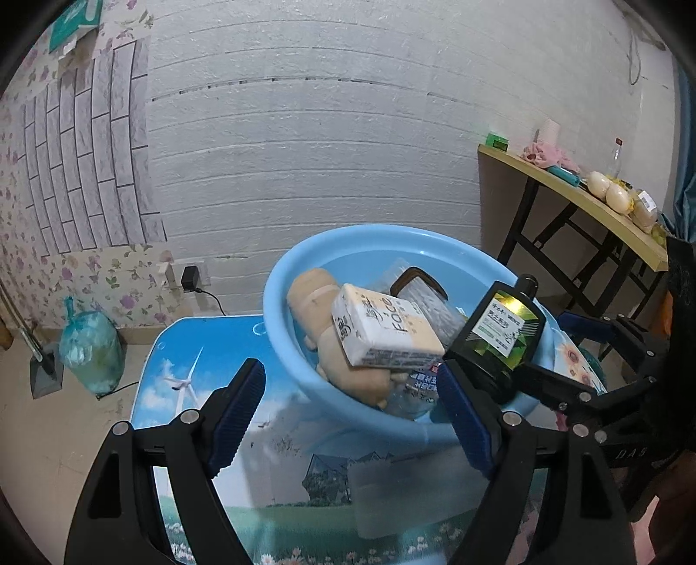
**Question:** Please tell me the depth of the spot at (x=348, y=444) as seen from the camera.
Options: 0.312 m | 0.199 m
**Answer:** 0.199 m

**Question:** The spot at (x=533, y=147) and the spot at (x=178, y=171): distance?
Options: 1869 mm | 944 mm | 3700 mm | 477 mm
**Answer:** 944 mm

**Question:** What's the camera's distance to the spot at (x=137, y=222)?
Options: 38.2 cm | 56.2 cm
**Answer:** 56.2 cm

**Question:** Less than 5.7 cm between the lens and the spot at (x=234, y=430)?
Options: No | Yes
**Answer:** No

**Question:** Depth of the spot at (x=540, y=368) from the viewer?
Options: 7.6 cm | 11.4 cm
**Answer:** 11.4 cm

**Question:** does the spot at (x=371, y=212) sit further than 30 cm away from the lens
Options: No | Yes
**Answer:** Yes

